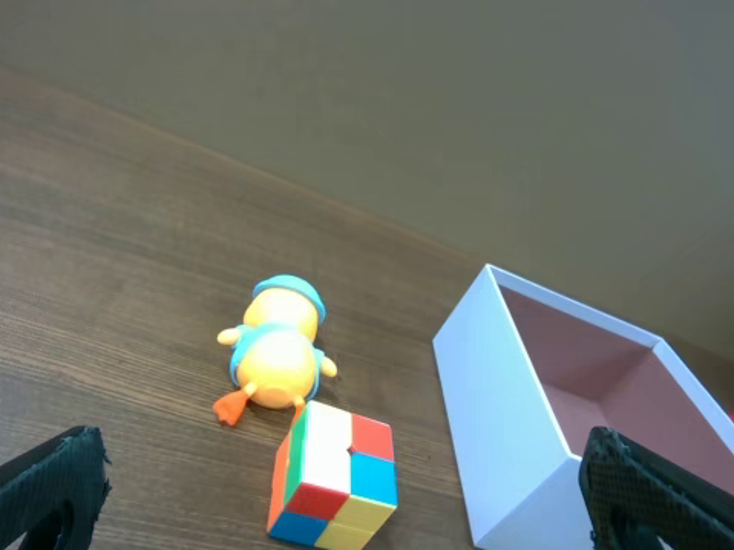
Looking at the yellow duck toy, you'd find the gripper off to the right in this shot.
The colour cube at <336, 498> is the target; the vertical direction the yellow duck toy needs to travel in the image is down.
